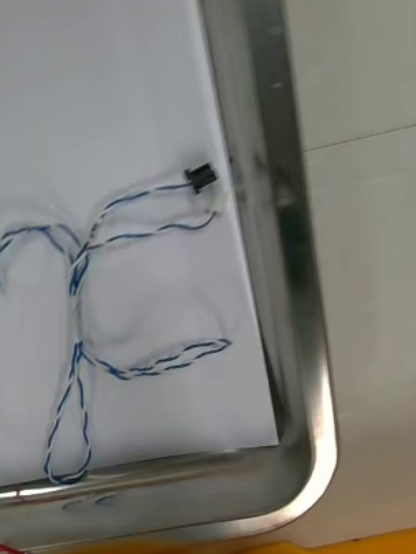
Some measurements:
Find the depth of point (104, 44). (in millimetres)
Around 191 mm.
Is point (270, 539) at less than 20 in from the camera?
Yes.
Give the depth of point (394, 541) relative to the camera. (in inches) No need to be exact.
Depth: 10 in.
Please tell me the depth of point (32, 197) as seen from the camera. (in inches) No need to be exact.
It's about 8 in away.
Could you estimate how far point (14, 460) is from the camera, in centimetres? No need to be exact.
Depth: 24 cm.
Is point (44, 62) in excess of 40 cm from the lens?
No.
